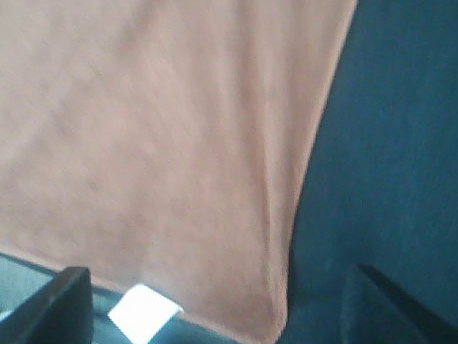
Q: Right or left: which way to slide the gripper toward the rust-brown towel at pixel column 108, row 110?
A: left
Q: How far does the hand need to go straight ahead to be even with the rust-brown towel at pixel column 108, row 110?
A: 21.3 cm
